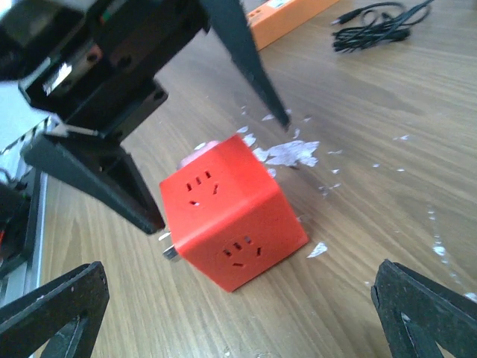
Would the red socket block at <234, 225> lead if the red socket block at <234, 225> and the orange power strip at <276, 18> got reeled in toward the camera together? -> yes
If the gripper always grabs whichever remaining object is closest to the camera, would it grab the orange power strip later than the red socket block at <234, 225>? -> yes
